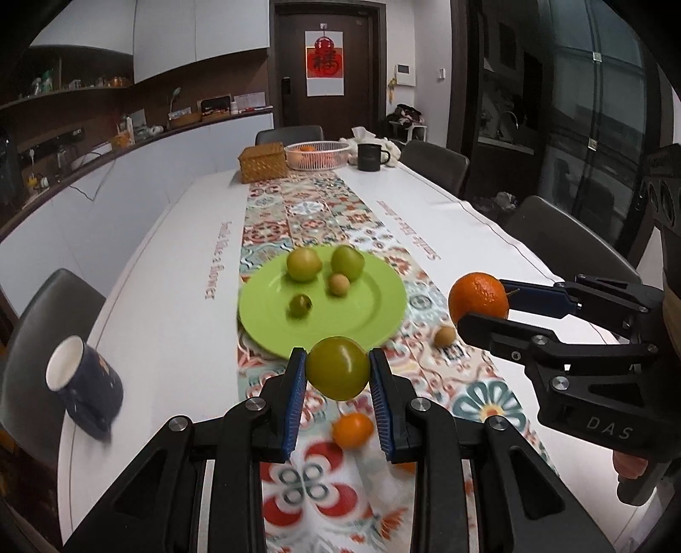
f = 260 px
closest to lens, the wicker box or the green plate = the green plate
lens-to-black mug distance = 82.5 centimetres
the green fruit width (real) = 2.9 centimetres
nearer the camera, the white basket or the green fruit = the green fruit
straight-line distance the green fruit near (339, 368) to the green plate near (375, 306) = 23.6 centimetres
